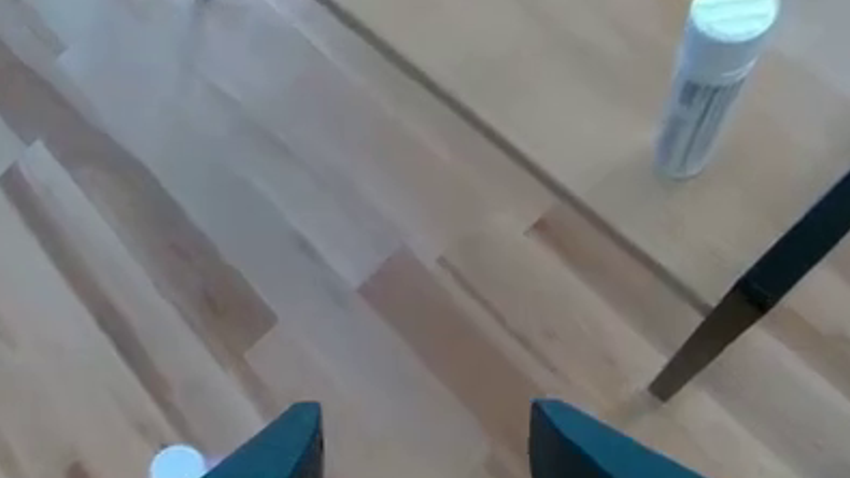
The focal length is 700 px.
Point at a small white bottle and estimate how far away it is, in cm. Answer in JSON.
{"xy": [732, 16], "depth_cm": 16.1}
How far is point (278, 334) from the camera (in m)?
0.41
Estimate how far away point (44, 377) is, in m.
0.43
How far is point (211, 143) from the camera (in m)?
0.45
